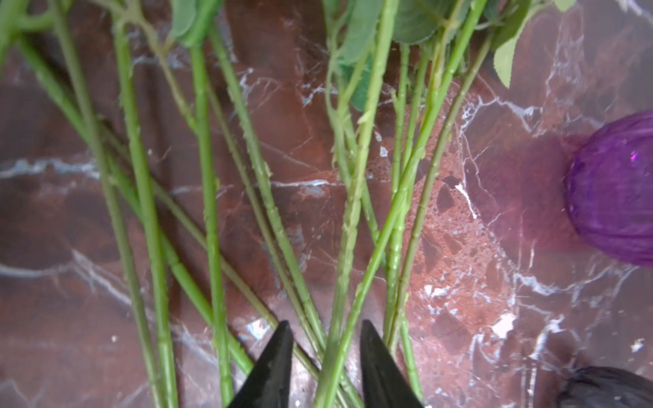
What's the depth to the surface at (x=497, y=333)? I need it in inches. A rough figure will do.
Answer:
It's about 7 inches away.
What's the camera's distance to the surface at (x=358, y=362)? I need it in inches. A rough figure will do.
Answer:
The camera is 5 inches from the surface at (x=358, y=362).
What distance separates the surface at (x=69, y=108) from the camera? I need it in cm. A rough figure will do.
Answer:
Looks like 10 centimeters.
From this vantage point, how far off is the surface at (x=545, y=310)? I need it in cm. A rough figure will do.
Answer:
Approximately 18 centimeters.
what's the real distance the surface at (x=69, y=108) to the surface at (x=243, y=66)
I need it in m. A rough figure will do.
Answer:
It's about 0.08 meters.
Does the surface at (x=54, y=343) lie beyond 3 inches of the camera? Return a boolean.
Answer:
true
